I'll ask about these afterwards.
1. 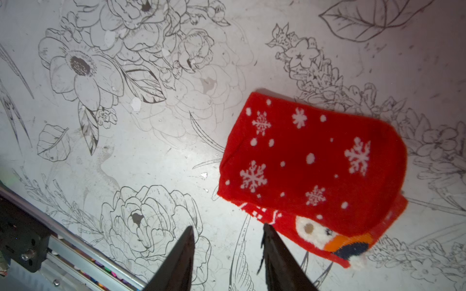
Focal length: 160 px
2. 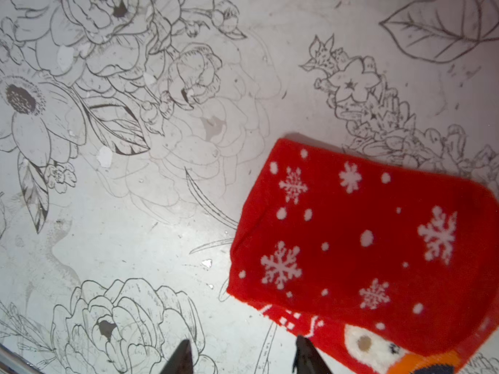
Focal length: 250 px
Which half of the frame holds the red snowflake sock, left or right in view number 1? Right
